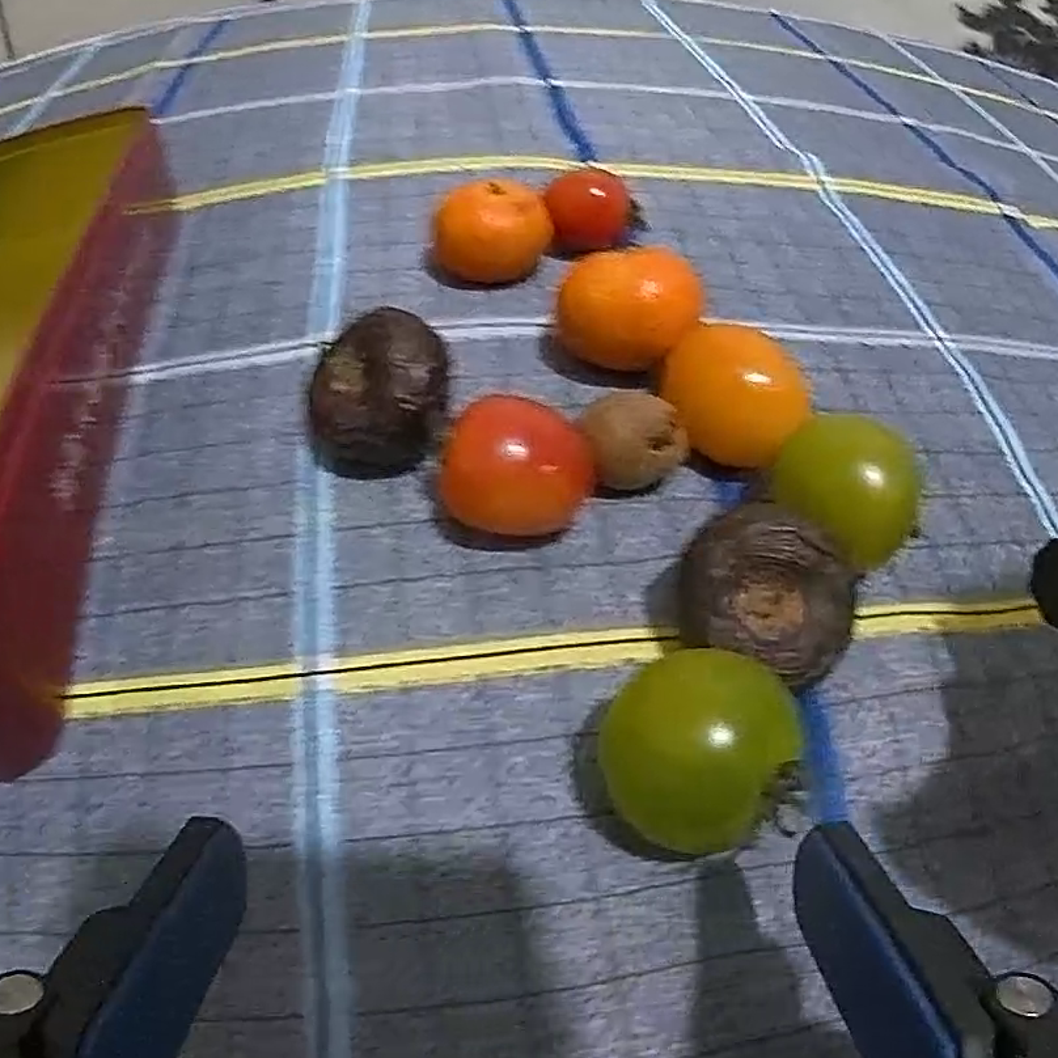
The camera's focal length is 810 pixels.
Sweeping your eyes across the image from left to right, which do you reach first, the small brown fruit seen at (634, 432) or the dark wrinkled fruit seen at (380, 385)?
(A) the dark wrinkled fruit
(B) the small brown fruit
A
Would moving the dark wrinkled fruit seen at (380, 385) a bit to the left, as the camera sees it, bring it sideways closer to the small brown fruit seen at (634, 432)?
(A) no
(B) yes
A
